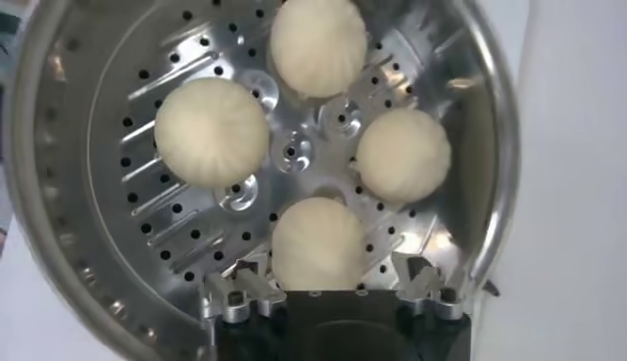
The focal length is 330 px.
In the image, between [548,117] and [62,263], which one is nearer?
[62,263]

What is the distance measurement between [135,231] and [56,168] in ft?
0.197

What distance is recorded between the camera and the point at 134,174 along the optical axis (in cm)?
21.9

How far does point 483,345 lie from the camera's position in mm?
445

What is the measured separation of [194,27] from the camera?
232 millimetres

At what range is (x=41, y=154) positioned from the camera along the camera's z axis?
0.530ft

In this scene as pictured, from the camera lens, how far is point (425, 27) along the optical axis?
242mm

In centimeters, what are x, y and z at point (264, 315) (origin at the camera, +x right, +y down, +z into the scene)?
(-2.4, 5.9, 14.7)

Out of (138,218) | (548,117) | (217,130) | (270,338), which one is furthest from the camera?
(548,117)

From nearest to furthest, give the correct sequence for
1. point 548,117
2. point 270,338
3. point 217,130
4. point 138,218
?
point 270,338
point 217,130
point 138,218
point 548,117

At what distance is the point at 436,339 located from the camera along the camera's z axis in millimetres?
134

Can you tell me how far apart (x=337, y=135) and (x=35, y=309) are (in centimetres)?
35.7

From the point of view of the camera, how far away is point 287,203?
241 mm

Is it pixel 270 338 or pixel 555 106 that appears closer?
pixel 270 338

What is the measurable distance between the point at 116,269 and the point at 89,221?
0.033 metres

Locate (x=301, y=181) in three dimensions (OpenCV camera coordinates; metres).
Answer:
(-0.012, -0.002, 0.244)

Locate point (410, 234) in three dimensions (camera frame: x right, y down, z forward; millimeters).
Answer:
(77, 41, 266)

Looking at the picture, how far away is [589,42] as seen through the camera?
19.19 inches

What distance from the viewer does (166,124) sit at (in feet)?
0.632

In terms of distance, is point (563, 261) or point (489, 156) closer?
point (489, 156)

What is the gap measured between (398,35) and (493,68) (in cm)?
7.6

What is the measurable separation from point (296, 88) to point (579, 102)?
486 mm

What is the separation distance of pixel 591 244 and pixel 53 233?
0.646m
